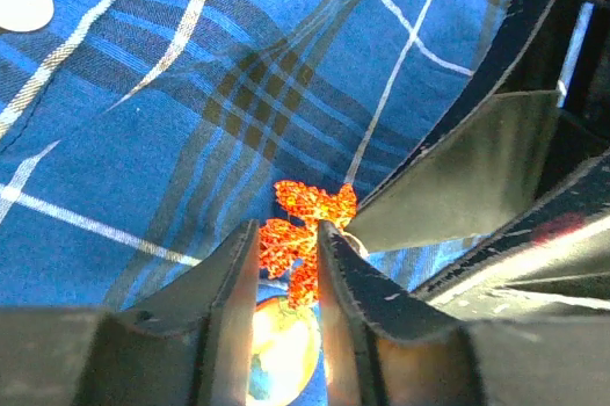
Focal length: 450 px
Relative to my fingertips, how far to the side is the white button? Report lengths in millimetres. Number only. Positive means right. -55
